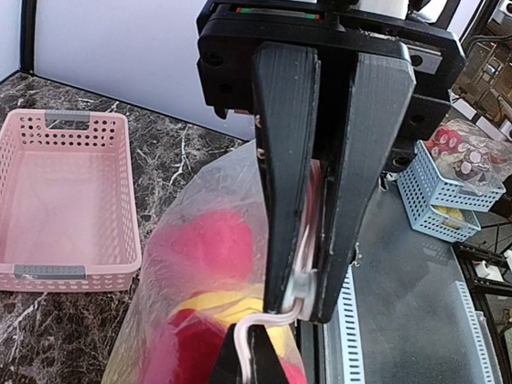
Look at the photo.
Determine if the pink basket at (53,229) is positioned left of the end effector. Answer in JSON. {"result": true}
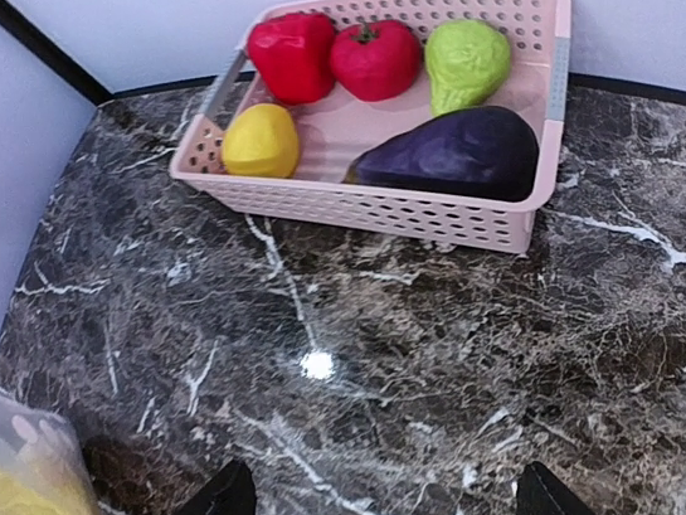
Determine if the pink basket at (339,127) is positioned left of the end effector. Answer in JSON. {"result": true}
